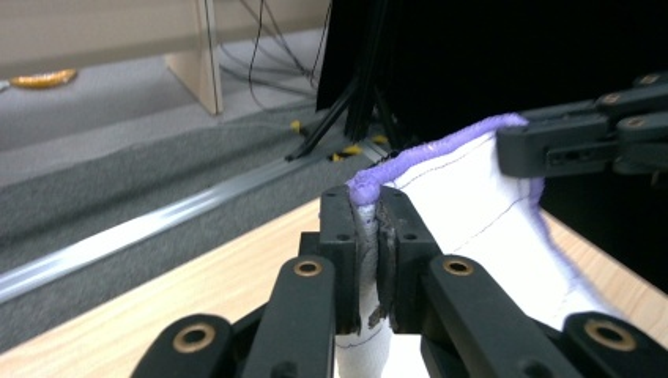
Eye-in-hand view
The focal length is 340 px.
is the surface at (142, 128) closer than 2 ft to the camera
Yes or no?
No
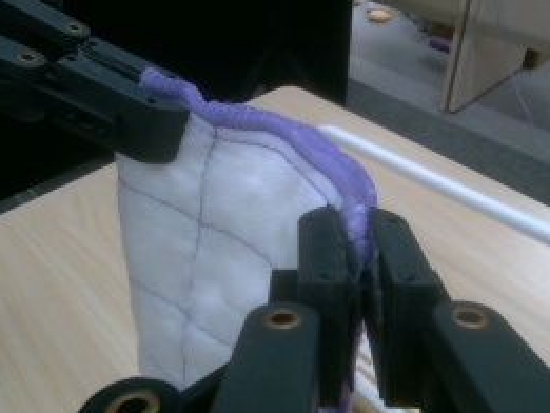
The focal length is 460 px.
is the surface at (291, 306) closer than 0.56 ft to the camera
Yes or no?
Yes
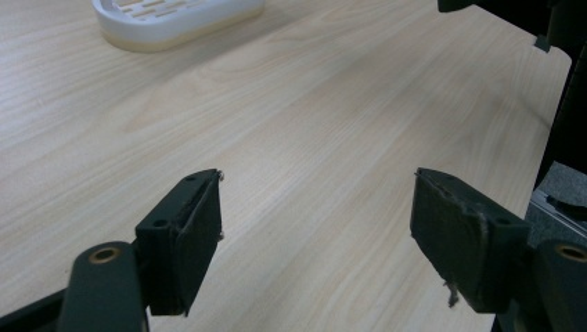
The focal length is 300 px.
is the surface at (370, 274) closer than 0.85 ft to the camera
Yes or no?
Yes
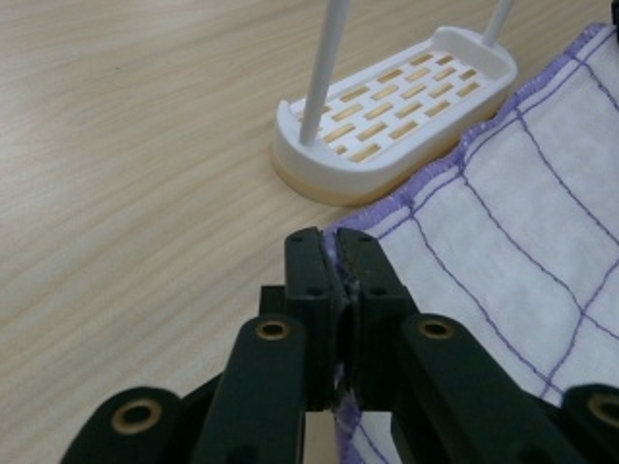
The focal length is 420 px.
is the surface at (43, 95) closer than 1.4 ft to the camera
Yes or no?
Yes
